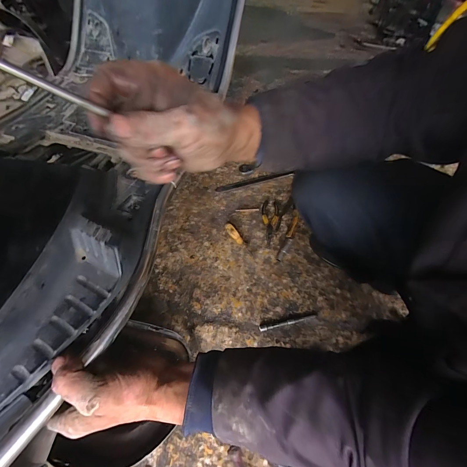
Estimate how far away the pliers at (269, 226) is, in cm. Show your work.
Opposite edges: (263, 202), (270, 245)
Physical span parallel to the image plane ≈ 13.5 cm
Span in the image = √((270 − 263)² + (245 − 202)²) = 44 px
Focal length ≈ 260 px
Depth = focal length × physical span ÷ span in the image = 260 × 13.5 ÷ 44 = 79.8 cm
